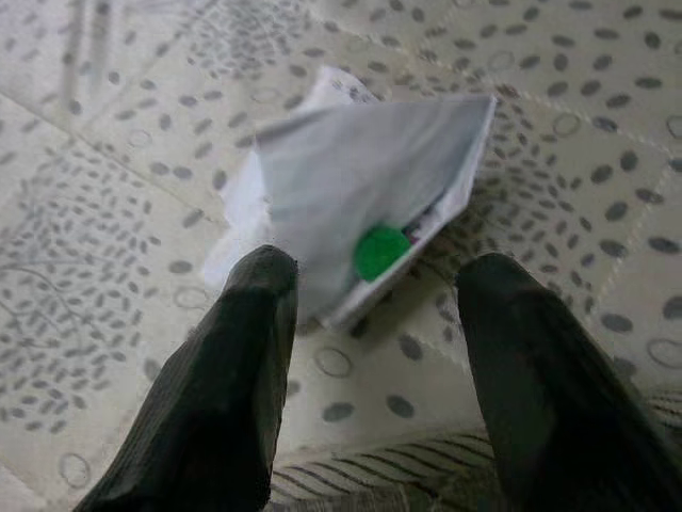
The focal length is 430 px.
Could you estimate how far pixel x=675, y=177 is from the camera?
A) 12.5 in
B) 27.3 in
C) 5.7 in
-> C
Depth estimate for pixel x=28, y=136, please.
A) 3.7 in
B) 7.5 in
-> B
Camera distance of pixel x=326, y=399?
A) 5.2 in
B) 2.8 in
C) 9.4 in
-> A
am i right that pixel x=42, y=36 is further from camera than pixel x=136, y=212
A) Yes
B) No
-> A
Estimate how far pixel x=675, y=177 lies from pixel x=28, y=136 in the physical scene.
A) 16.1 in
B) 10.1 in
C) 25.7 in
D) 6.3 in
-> B
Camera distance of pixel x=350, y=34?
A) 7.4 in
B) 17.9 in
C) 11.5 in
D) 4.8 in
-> A
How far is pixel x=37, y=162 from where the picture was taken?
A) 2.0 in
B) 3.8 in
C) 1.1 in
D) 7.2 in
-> D
